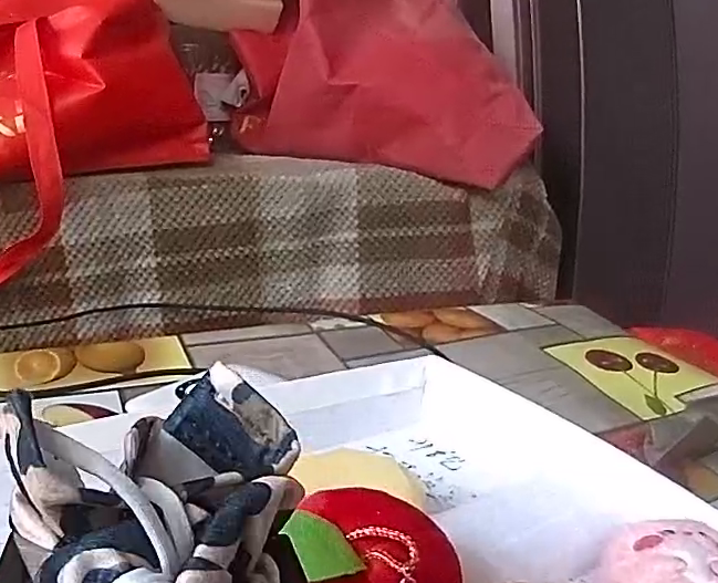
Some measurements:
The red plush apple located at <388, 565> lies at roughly 0.183 m from the camera.
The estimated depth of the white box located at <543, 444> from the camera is 0.322 m.
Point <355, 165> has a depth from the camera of 0.661 m.
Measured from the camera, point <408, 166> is 0.664 m away.
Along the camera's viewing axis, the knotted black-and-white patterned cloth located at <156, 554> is 0.088 m out.
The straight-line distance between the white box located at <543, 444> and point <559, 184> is 0.536 m.
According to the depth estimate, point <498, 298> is 0.717 m from the camera.
